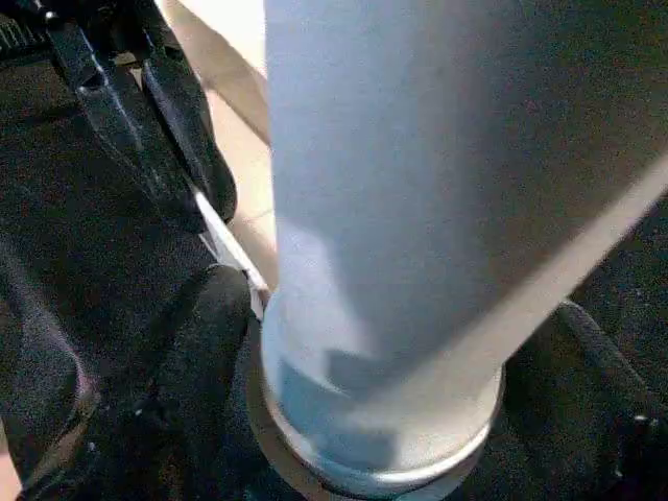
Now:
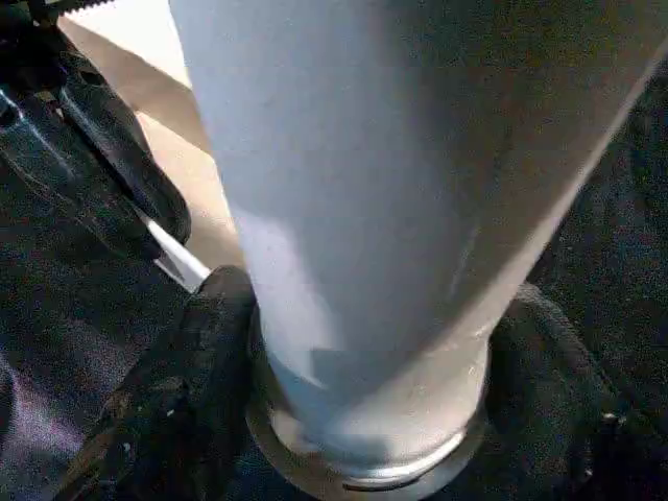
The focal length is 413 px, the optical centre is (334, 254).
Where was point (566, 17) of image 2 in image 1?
on the gripper
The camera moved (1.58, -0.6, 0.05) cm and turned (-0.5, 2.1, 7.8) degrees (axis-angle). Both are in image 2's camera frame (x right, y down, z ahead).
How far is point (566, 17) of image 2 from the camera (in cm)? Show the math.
Same point in image 1: it moves with the camera, so can't triangulate
Depth ~ 3.6 cm
